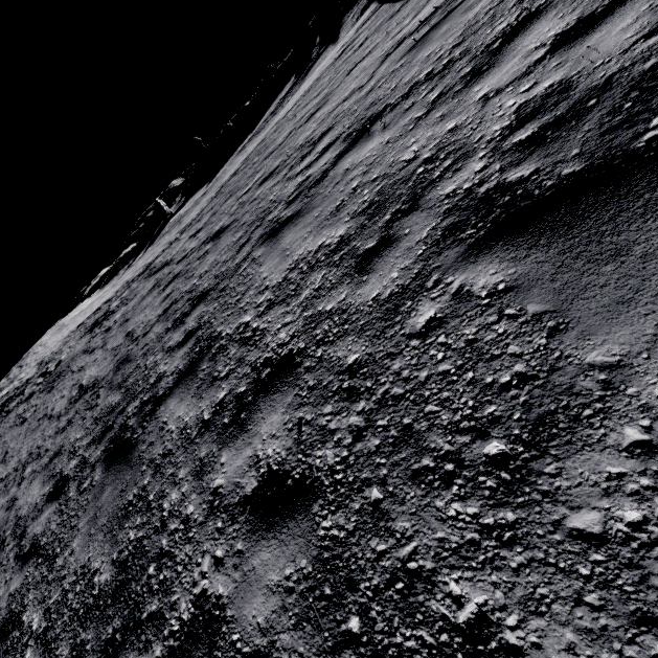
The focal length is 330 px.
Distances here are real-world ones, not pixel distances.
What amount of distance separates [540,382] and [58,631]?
488 centimetres

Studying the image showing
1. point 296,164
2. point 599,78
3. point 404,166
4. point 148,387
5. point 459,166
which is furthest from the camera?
point 296,164

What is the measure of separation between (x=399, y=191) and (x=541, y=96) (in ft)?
3.97

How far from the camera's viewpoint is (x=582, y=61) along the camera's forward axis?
236cm

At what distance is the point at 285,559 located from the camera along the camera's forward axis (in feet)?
6.09

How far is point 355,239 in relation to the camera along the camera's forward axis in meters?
3.28

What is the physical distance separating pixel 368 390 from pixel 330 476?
21.5 inches

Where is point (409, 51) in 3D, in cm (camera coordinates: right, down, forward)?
(139, -481, 583)

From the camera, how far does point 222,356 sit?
13.3 feet

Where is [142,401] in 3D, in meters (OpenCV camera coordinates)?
(-3.02, 1.17, 5.41)

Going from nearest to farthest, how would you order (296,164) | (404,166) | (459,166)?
(459,166)
(404,166)
(296,164)

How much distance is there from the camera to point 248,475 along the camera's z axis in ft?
8.08

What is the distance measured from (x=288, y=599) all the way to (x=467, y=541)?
102 cm

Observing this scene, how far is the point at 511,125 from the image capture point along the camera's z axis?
252 cm

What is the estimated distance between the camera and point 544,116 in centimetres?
230

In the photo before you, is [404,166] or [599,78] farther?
[404,166]

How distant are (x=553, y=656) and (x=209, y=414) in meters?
3.06

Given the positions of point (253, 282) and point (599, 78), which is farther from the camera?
point (253, 282)

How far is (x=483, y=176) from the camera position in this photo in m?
2.41

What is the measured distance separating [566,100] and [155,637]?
4.54 meters

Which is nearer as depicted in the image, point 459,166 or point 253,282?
point 459,166

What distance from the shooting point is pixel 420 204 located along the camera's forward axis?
2797mm

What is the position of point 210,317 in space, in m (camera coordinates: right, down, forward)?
(-1.88, -0.18, 5.29)
